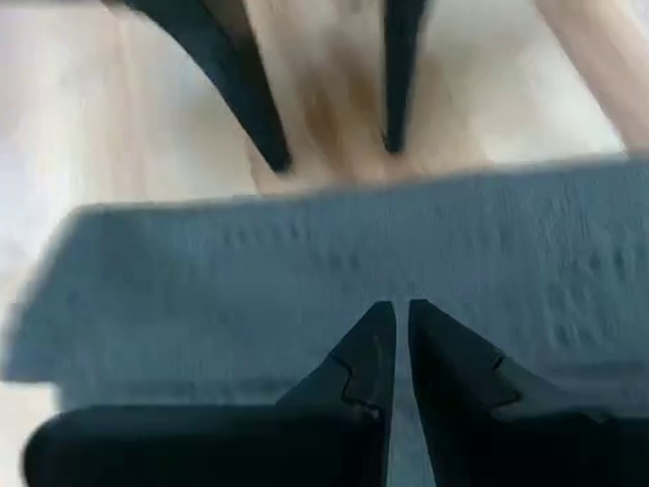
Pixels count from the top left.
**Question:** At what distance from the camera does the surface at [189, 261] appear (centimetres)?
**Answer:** 17.3

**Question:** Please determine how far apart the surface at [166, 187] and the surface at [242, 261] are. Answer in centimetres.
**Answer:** 5.3

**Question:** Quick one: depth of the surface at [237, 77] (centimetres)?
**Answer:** 16.0

